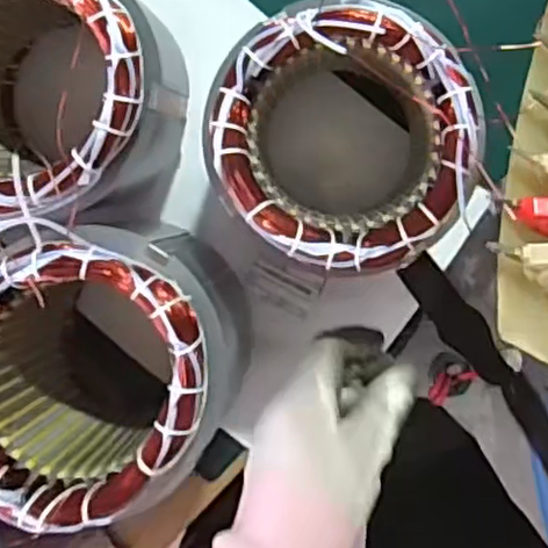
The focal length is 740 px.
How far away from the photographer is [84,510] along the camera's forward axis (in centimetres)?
40.7

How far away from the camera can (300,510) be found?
1.259ft

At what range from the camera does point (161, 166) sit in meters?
0.543

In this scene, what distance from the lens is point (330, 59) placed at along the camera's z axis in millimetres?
498

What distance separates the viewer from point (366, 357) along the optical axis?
47.1 cm

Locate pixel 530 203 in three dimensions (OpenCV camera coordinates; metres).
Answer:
(0.107, -0.030, 0.301)

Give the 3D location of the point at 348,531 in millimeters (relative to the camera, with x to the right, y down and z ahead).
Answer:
(39, 121, 392)

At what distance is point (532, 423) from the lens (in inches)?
28.68

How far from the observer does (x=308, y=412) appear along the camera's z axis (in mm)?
411

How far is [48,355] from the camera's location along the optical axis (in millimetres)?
543

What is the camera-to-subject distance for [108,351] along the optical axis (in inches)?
22.62

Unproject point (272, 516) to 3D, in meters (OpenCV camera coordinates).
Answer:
(0.002, 0.111, 0.388)
